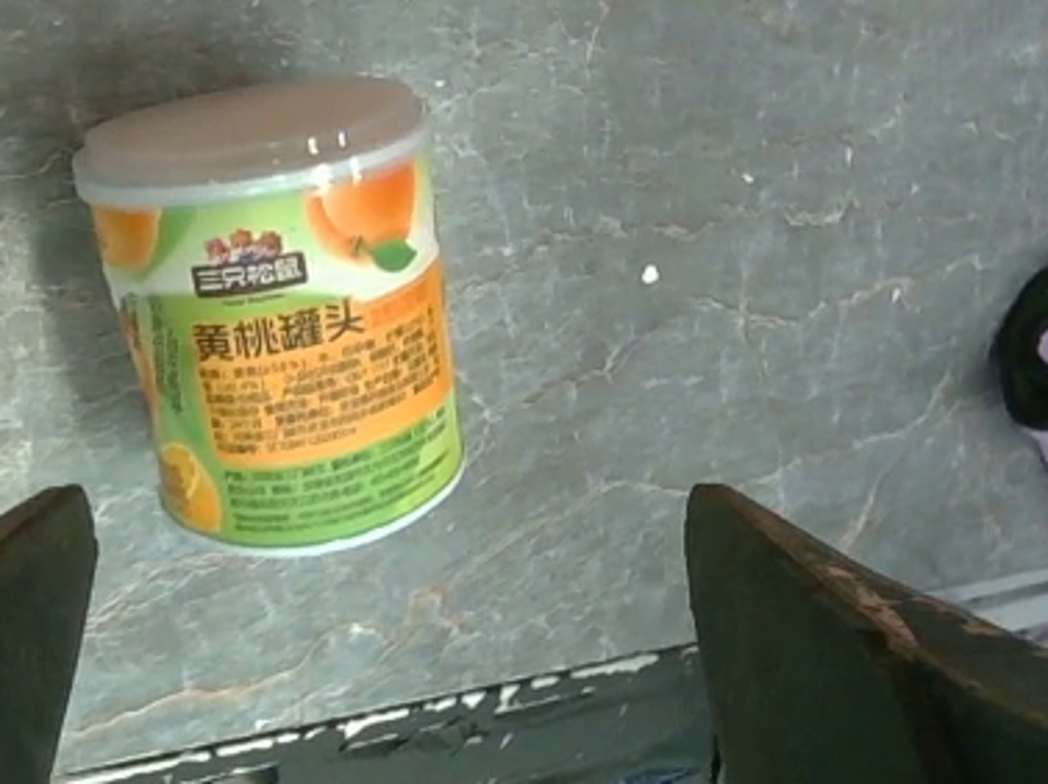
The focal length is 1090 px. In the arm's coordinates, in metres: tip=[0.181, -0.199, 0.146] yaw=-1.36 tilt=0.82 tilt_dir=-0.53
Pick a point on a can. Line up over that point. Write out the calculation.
Can: at (262, 212)
Going straight down, the gripper lands at: (51, 313)
Error right in the picture ≈ 0.019 m
Error up in the picture ≈ 0.031 m
Picture right, in the arm's axes = (cos(yaw), sin(yaw)) = (cos(-1.36), sin(-1.36)) = (0.209, -0.978)
Picture up, in the arm's axes = (-sin(yaw), cos(yaw)) = (0.978, 0.209)
Move = error right · picture right + error up · picture up = 0.019 · (0.209, -0.978) + 0.031 · (0.978, 0.209) = (0.034, -0.012) m
New position = tip + move = (0.181, -0.199) + (0.034, -0.012) = (0.215, -0.211) m
Distance to move = √(0.034² + (-0.012)²) = 0.036 m
Lined up before the move (within 0.02 m)? 0.036 ≥ 0.02, so no
